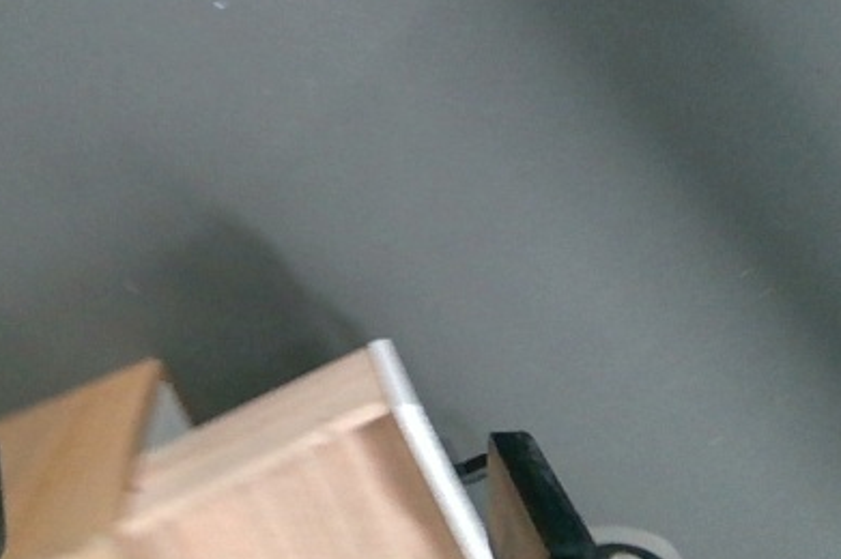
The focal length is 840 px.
Operator: What is the forward (approach-axis) distance from the jaw tips to the box at column 18, row 480?
A. 145.8 cm
B. 53.7 cm
C. 32.6 cm
D. 88.5 cm
Robot: C.
